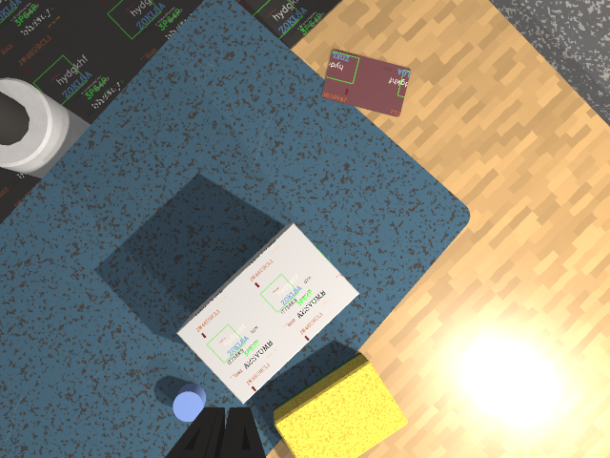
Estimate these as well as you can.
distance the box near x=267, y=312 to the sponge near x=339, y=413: 0.144 meters
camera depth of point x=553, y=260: 0.498 meters
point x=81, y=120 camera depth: 0.522 meters
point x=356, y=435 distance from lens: 0.433 meters
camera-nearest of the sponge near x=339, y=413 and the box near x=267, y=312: the box
